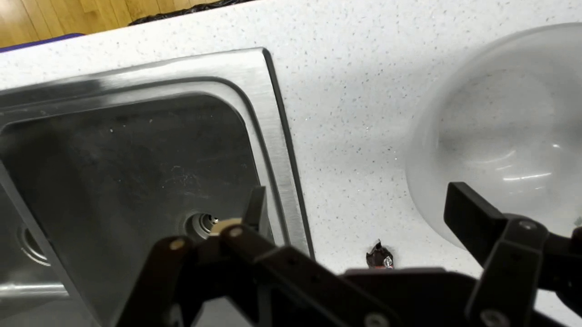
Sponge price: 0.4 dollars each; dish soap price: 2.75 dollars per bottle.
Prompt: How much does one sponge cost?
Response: 0.4 dollars

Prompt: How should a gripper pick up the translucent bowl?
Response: Grip it gently by the rim and keep it level while lifting.

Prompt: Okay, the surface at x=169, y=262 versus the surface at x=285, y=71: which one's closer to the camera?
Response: The surface at x=169, y=262.

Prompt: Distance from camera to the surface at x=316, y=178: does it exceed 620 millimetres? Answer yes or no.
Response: No.

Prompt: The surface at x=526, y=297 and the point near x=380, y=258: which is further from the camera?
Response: The point near x=380, y=258.

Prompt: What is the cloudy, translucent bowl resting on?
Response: The speckled white countertop

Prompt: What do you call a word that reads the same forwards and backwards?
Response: A palindrome

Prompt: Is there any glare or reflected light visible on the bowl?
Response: Yes, there are bright streaks of reflected light inside the bowl.

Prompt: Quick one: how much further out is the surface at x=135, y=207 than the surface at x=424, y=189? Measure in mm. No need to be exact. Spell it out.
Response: One hundred seventy-seven millimetres.

